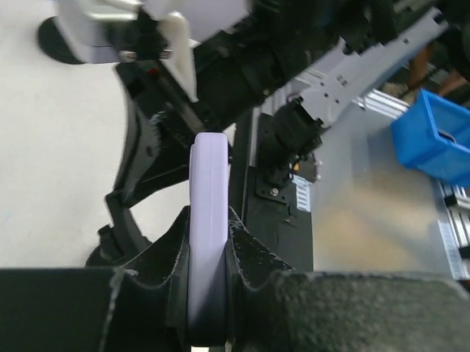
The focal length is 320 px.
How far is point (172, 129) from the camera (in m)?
0.190
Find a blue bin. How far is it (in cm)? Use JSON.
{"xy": [431, 134], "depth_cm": 67.2}
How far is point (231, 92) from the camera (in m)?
0.203
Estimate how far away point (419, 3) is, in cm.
20.1
